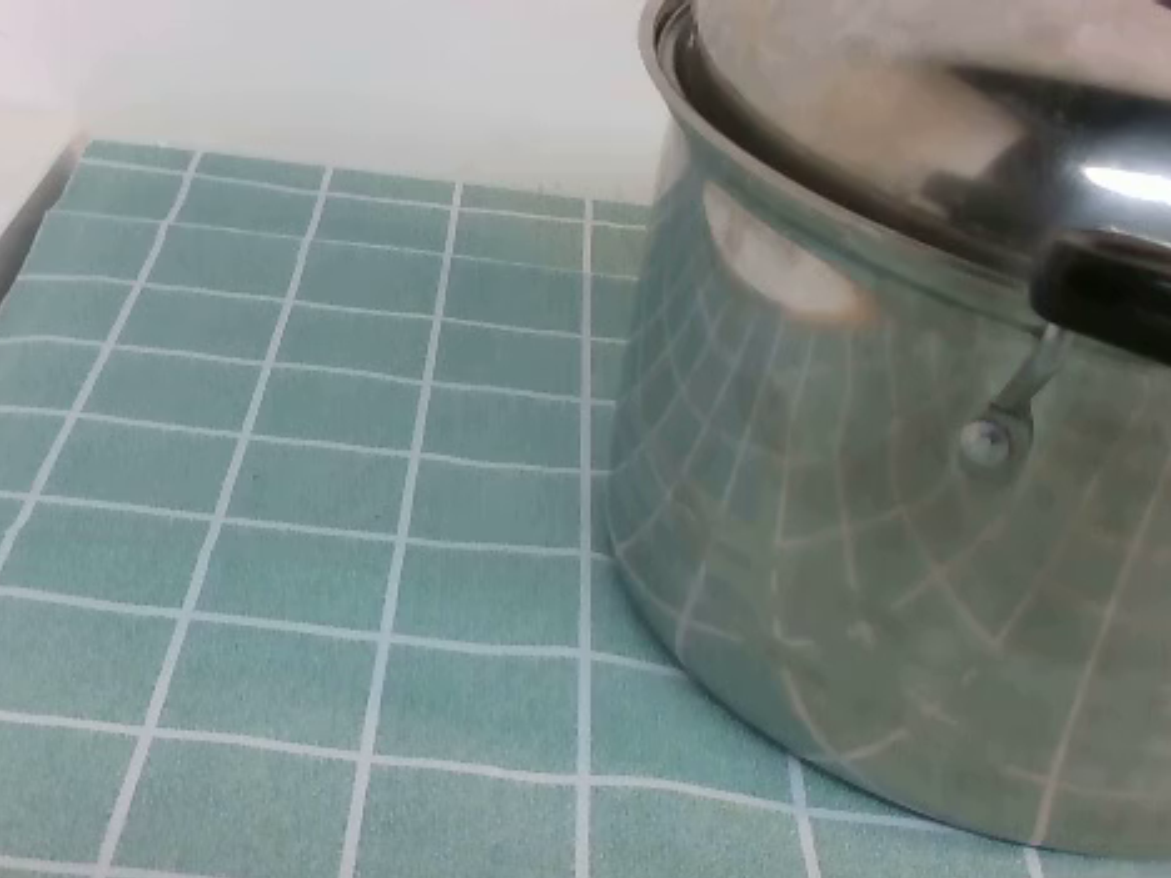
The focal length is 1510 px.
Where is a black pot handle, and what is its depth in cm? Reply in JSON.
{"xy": [1169, 306], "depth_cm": 16.0}
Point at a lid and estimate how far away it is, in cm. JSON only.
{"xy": [992, 126], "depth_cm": 20.4}
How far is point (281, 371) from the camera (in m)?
0.36
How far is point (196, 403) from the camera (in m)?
0.34
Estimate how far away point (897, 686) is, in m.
0.25
